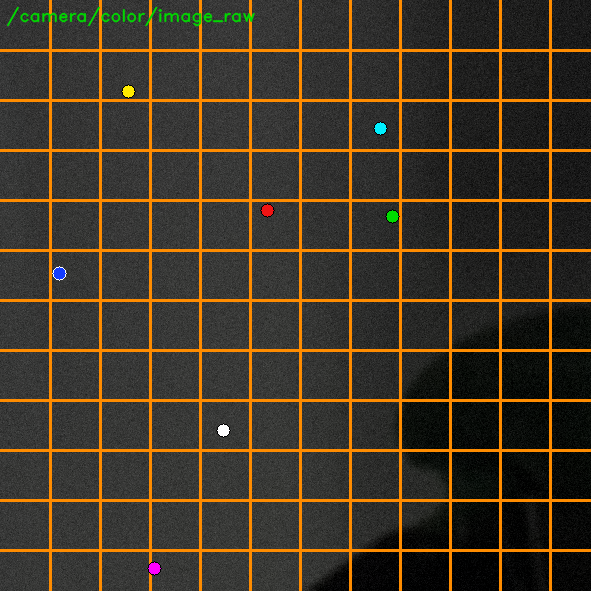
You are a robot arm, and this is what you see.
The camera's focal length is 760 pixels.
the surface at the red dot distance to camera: 13in
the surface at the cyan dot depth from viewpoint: 13in
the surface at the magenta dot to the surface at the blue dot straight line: 6in
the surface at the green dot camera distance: 13in
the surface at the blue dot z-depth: 14in
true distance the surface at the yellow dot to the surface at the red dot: 3in
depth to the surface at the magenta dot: 15in
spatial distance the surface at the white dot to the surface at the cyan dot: 6in
